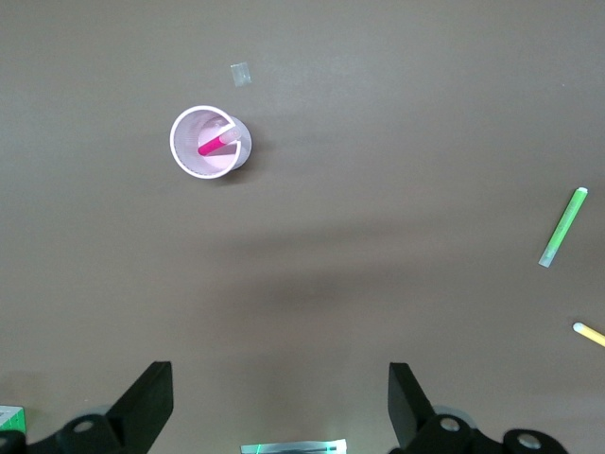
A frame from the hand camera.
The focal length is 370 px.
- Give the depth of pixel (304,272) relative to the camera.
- 596 millimetres
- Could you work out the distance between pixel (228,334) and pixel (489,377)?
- 457 millimetres
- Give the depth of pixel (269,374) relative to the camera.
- 640 millimetres
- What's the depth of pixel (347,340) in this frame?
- 621 millimetres
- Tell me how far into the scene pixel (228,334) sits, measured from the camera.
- 625 millimetres
